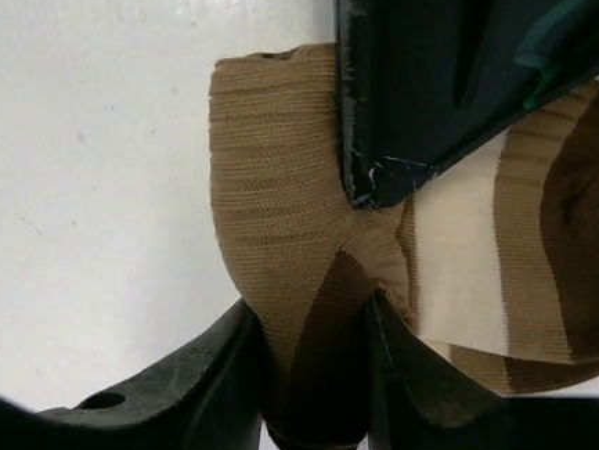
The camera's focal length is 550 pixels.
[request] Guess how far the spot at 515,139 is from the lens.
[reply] 0.139 m.
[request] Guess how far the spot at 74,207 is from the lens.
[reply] 0.165 m.
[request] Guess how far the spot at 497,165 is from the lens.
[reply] 0.141 m.
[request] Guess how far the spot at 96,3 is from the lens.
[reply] 0.147 m.
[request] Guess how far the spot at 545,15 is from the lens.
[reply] 0.089 m.
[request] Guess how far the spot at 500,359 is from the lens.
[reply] 0.151 m.
